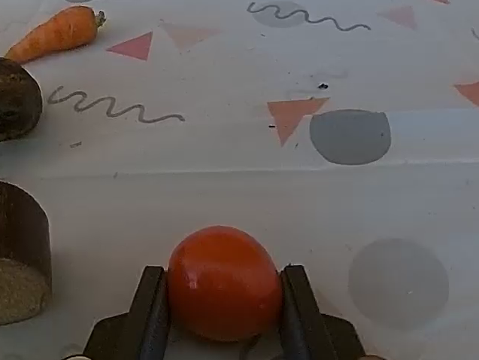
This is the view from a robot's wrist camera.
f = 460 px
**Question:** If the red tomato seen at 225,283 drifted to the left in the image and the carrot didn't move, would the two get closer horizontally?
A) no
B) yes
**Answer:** B

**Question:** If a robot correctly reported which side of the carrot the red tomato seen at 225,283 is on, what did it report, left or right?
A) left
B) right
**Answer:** B

